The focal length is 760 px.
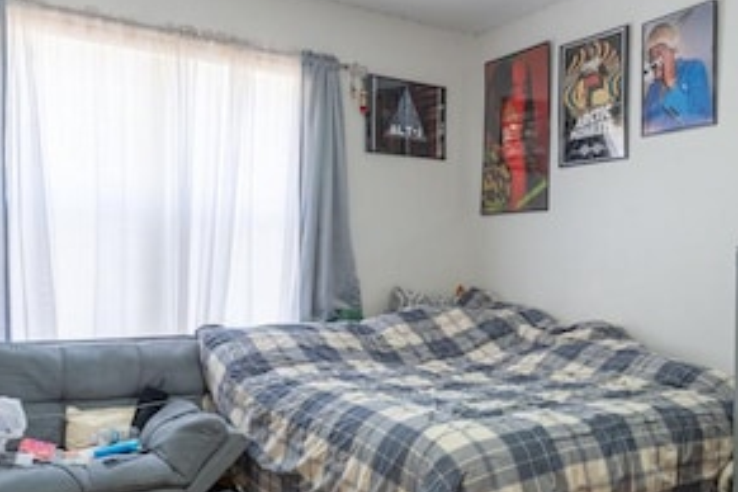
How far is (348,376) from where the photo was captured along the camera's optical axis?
3.33 m

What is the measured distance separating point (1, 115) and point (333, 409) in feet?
6.75

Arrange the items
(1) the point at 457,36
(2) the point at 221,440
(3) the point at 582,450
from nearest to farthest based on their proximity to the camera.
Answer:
1. (3) the point at 582,450
2. (2) the point at 221,440
3. (1) the point at 457,36

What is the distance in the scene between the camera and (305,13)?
4329 millimetres

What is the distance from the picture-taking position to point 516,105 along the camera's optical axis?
4.42m

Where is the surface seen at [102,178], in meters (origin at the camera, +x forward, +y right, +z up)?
(3.87, -1.21, 0.30)

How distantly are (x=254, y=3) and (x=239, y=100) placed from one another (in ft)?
1.71

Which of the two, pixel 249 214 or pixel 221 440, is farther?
pixel 249 214

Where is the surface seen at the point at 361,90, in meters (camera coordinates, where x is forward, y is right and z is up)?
(4.48, -0.01, 0.89)

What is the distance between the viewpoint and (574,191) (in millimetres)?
3988

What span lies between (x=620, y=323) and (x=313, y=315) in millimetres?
1651

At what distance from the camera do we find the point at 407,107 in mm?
4610

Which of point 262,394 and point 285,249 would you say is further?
point 285,249

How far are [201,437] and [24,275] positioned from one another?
1.23 m

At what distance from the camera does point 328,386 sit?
308 centimetres

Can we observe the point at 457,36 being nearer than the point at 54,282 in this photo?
No

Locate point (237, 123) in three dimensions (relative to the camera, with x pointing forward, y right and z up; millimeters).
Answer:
(4140, -643, 627)

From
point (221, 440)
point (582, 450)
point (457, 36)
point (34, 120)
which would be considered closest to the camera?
point (582, 450)

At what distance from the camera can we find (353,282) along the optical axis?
4.31m

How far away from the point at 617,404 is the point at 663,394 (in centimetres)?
34

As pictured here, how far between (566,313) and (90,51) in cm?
267

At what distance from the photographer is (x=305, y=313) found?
13.8 feet

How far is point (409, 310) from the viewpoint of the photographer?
4128 millimetres
